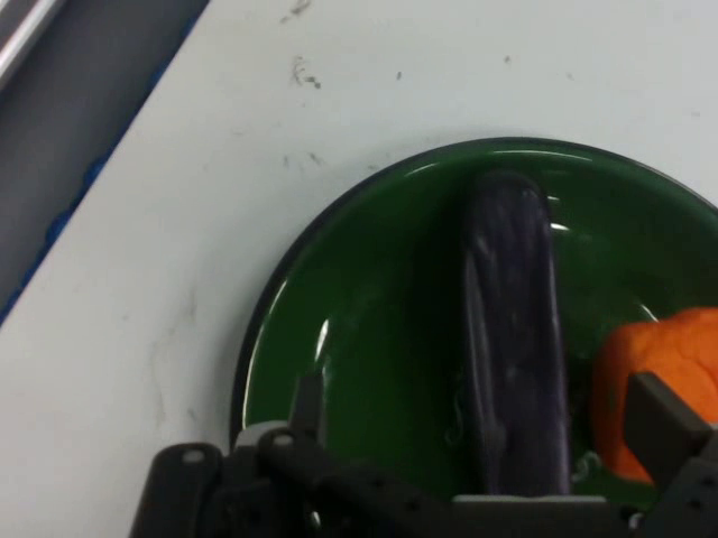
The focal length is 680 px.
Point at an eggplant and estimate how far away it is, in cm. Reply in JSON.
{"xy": [514, 369], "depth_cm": 24.0}
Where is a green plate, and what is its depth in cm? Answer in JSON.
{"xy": [360, 307], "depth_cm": 28.2}
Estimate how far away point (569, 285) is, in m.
0.291
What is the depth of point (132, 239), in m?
0.295
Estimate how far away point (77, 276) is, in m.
0.289
